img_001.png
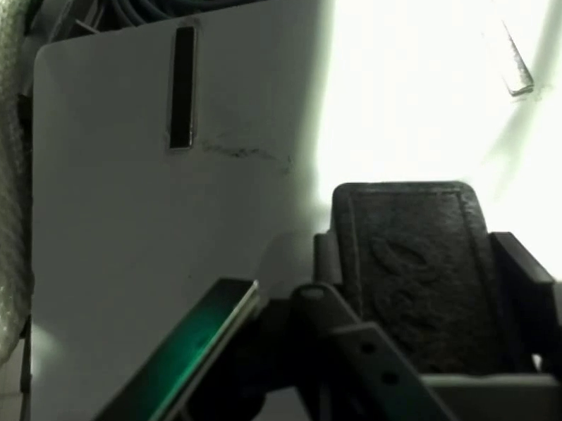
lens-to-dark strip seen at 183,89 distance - 24 cm
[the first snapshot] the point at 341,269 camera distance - 14 cm
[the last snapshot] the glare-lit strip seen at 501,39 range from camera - 21 cm
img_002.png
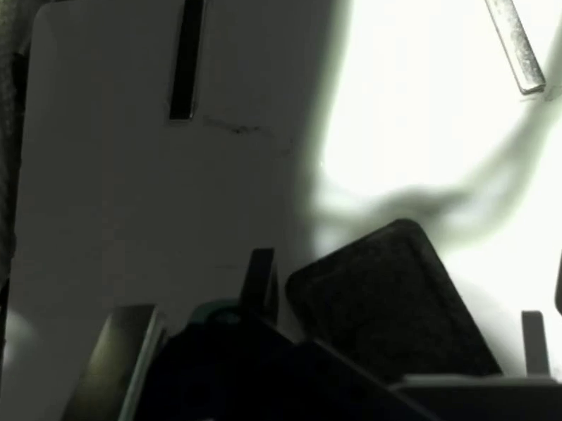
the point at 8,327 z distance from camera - 22 cm
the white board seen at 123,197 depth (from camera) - 22 cm
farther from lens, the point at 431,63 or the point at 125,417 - The point at 431,63
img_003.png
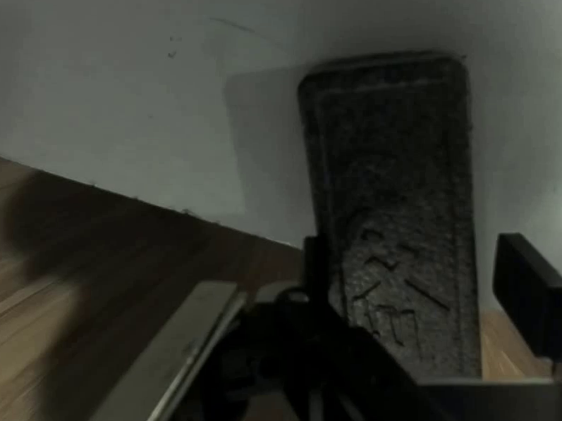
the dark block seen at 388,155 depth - 15 cm
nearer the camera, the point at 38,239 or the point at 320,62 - The point at 320,62
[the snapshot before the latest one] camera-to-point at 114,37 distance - 24 cm
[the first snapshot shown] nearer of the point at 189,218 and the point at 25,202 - The point at 189,218
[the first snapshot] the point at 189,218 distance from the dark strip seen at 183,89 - 6 cm
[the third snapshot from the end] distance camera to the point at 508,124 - 20 cm
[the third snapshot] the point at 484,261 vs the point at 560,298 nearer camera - The point at 560,298
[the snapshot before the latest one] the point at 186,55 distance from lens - 23 cm
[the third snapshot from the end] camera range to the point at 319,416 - 11 cm
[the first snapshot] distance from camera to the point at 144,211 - 23 cm
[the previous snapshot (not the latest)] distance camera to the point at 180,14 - 24 cm
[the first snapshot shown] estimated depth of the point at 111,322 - 22 cm
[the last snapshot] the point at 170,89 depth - 19 cm
